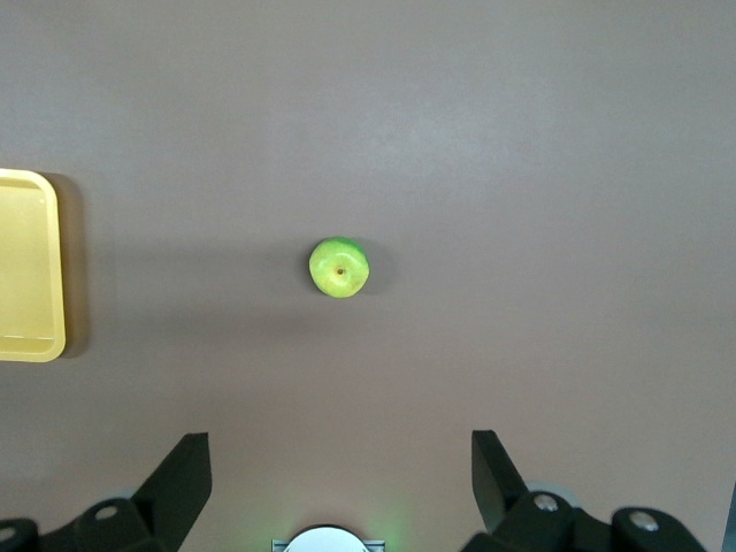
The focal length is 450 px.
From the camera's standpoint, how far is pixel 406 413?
2.262ft

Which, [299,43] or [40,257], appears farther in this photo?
[40,257]

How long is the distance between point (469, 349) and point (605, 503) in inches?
14.44

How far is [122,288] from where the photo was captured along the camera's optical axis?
63.5 cm

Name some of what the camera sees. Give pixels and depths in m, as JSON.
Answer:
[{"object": "apple", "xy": [340, 268], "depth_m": 0.579}]

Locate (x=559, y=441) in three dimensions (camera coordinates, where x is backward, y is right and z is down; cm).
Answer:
(-70.8, 30.2, 26.1)

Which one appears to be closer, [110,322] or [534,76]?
[534,76]

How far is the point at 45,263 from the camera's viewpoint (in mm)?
620

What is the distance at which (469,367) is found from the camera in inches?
26.65

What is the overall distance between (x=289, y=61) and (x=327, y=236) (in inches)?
9.25

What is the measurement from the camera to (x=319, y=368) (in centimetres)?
67.0

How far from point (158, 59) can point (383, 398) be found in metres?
0.567

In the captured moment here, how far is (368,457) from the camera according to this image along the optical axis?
0.703m

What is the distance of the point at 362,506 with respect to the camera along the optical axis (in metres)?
0.722

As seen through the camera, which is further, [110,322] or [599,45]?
[110,322]

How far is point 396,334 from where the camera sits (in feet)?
2.174

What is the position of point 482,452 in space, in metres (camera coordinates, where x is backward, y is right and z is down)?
(-0.134, 0.034, 0.053)

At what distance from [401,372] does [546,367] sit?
0.223 m
